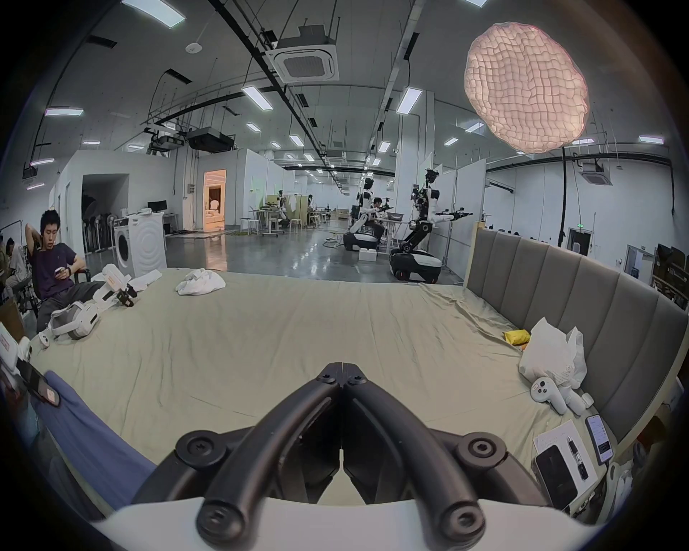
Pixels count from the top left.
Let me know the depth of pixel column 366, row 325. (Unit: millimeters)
639
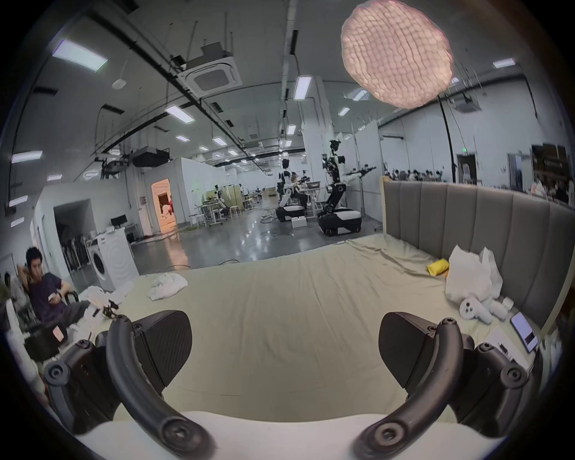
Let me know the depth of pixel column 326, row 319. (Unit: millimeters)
465
